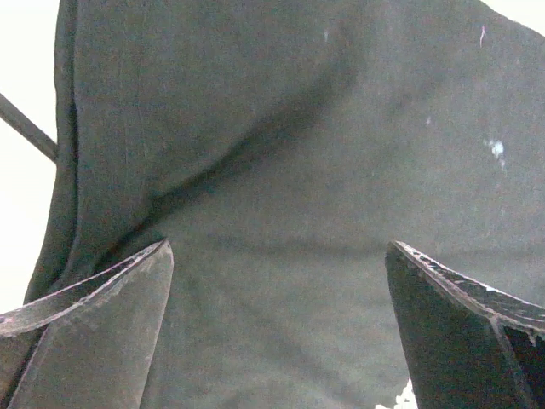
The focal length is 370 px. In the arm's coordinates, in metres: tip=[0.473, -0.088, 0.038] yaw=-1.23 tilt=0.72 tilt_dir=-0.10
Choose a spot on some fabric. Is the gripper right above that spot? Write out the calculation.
Fabric: at (291, 132)
Spot straight below the gripper: (263, 236)
Offset right in the picture ≈ 0.012 m
Offset up in the picture ≈ 0.047 m
Picture right, in the arm's axes = (cos(yaw), sin(yaw)) = (cos(-1.23), sin(-1.23)) = (0.334, -0.942)
Picture up, in the arm's axes = (-sin(yaw), cos(yaw)) = (0.942, 0.334)
Move = offset right · picture right + offset up · picture up = 0.012 · (0.334, -0.942) + 0.047 · (0.942, 0.334) = (0.048, 0.004) m
Goal = tip + move = (0.473, -0.088) + (0.048, 0.004) = (0.521, -0.084) m
Length of the move = √(0.048² + 0.004²) = 0.048 m
Lined up (within 0.02 m)? 0.048 ≥ 0.02, so no
